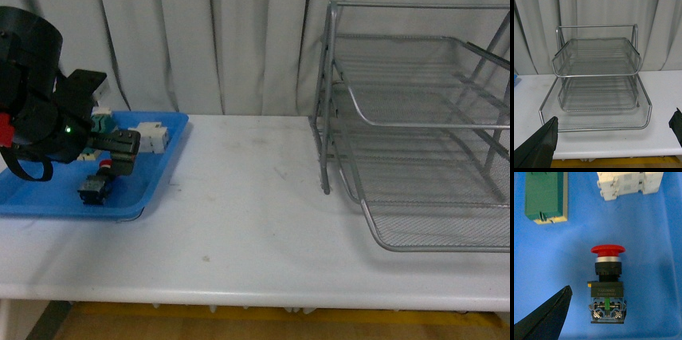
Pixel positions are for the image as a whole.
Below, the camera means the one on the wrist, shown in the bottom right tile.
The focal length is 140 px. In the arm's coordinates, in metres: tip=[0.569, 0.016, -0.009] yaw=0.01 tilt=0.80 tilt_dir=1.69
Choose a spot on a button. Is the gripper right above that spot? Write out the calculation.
Button: at (607, 287)
Going straight down, the gripper lands at: (625, 289)
Offset right in the image ≈ -0.017 m
Offset up in the image ≈ 0.001 m
Image right, in the arm's axes = (cos(yaw), sin(yaw)) = (cos(0.01), sin(0.01)) = (1.000, 0.010)
Image up, in the arm's axes = (-sin(yaw), cos(yaw)) = (-0.010, 1.000)
Move = offset right * image right + offset up * image up = -0.017 * (1.000, 0.010) + 0.001 * (-0.010, 1.000) = (-0.017, 0.001) m
New position = tip + move = (0.569, 0.016) + (-0.017, 0.001) = (0.552, 0.017) m
Length of the move = sqrt((-0.017)^2 + 0.001^2) = 0.017 m
Lined up (within 0.02 m)? 0.017 < 0.02, so yes
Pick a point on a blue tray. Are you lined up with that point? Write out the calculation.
Blue tray: at (658, 259)
Going straight down, the gripper lands at: (625, 289)
Offset right in the image ≈ 0.040 m
Offset up in the image ≈ 0.038 m
Image right, in the arm's axes = (cos(yaw), sin(yaw)) = (cos(0.01), sin(0.01)) = (1.000, 0.010)
Image up, in the arm's axes = (-sin(yaw), cos(yaw)) = (-0.010, 1.000)
Move = offset right * image right + offset up * image up = 0.040 * (1.000, 0.010) + 0.038 * (-0.010, 1.000) = (0.040, 0.038) m
New position = tip + move = (0.569, 0.016) + (0.040, 0.038) = (0.609, 0.054) m
Length of the move = sqrt(0.040^2 + 0.038^2) = 0.055 m
Lined up (within 0.02 m)? 0.055 >= 0.02, so no
